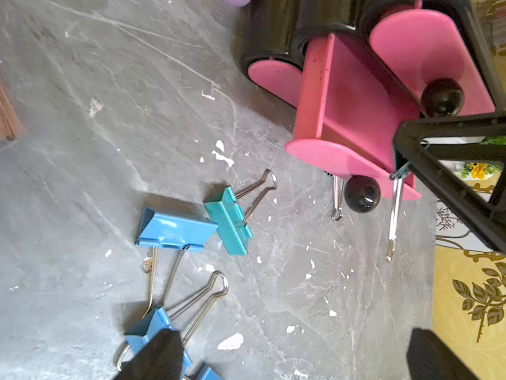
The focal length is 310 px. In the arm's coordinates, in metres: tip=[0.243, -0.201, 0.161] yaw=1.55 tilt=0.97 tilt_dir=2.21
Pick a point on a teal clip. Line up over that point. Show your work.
Teal clip: pixel (230, 218)
Spot straight below the gripper: (104, 267)
Offset right in the picture ≈ 0.087 m
Offset up in the picture ≈ 0.025 m
Picture right, in the arm's axes = (cos(yaw), sin(yaw)) = (cos(1.55), sin(1.55)) = (0.021, 1.000)
Picture up, in the arm's axes = (-sin(yaw), cos(yaw)) = (-1.000, 0.021)
Move = offset right * picture right + offset up * picture up = 0.087 * (0.021, 1.000) + 0.025 * (-1.000, 0.021) = (-0.023, 0.088) m
Goal = tip + move = (0.243, -0.201) + (-0.023, 0.088) = (0.220, -0.113) m
Distance to move = sqrt((-0.023)^2 + 0.088^2) = 0.091 m
Lined up before moving (within 0.02 m)? 0.091 >= 0.02, so no
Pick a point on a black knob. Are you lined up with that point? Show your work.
Black knob: pixel (360, 187)
Spot straight below the gripper: (104, 267)
Offset right in the picture ≈ 0.155 m
Offset up in the picture ≈ 0.048 m
Picture right, in the arm's axes = (cos(yaw), sin(yaw)) = (cos(1.55), sin(1.55)) = (0.021, 1.000)
Picture up, in the arm's axes = (-sin(yaw), cos(yaw)) = (-1.000, 0.021)
Move = offset right * picture right + offset up * picture up = 0.155 * (0.021, 1.000) + 0.048 * (-1.000, 0.021) = (-0.045, 0.156) m
Goal = tip + move = (0.243, -0.201) + (-0.045, 0.156) = (0.198, -0.045) m
Distance to move = sqrt((-0.045)^2 + 0.156^2) = 0.162 m
Lined up (within 0.02 m)? 0.162 >= 0.02, so no
